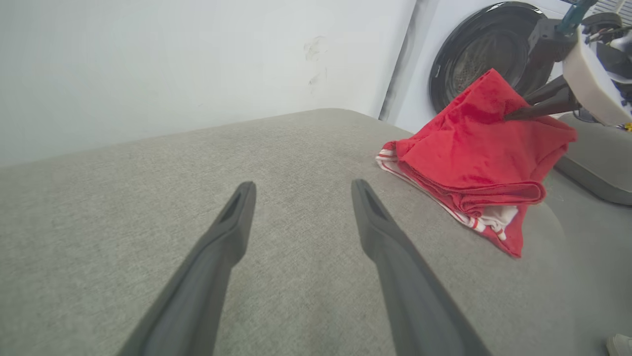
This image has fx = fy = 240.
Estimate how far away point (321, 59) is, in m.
0.734
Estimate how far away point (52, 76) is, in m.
0.347
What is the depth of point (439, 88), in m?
0.946
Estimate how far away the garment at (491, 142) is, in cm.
29.2
